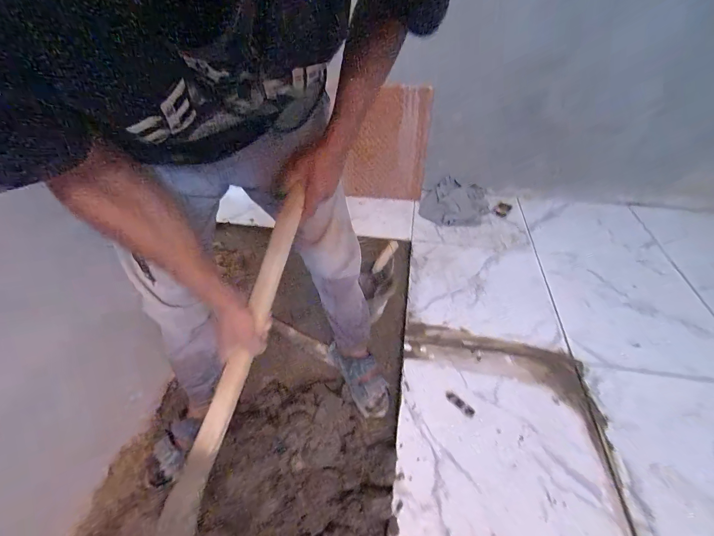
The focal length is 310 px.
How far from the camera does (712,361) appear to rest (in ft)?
2.932

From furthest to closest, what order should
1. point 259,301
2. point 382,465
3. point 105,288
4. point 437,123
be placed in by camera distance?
point 437,123 → point 382,465 → point 105,288 → point 259,301

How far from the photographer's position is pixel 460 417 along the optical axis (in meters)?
0.825

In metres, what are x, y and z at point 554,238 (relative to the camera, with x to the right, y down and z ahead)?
(0.952, -0.144, 1.512)

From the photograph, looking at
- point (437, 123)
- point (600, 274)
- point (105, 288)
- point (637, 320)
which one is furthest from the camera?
point (437, 123)

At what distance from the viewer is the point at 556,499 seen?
0.687m

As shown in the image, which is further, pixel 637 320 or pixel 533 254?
pixel 533 254

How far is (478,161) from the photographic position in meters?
1.595

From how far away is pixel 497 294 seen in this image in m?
1.165

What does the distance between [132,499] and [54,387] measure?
0.304m

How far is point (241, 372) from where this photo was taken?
1.633 ft

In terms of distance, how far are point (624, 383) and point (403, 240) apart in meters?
0.886

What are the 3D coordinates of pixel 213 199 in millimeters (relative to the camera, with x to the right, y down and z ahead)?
(-260, -124, 571)

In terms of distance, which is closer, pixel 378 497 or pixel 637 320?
pixel 378 497

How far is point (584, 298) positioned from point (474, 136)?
92.2 centimetres

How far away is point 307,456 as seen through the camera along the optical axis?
0.736m

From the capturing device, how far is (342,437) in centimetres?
78.8

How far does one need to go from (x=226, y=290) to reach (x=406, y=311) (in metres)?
0.721

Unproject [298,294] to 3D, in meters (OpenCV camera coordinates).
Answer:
(-0.207, 0.095, 1.110)

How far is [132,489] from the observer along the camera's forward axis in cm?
70.2

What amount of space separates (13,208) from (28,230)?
0.127 ft

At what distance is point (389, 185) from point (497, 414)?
1.142 m
